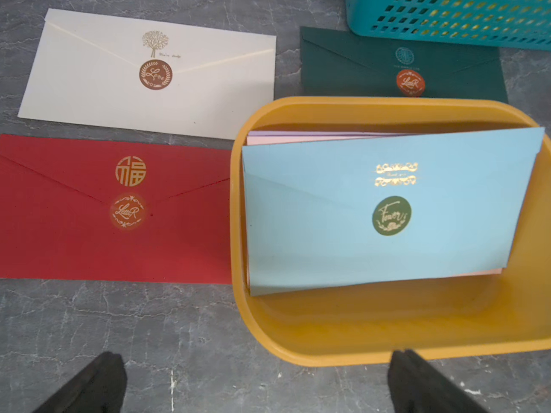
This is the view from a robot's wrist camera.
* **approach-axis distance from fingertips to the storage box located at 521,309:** 9.7 centimetres
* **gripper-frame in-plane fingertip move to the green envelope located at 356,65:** 10.2 centimetres to the right, 7.1 centimetres up
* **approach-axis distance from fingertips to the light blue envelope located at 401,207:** 12.6 centimetres
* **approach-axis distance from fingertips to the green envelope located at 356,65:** 25.2 centimetres
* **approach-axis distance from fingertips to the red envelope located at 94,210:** 14.5 centimetres
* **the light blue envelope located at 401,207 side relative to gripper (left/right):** right
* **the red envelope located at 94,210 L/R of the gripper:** left
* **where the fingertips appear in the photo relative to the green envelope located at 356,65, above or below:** below
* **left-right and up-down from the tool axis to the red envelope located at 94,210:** 13.2 centimetres to the left, 2.5 centimetres down
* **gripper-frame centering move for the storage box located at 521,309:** 20.4 centimetres to the right, 8.0 centimetres down
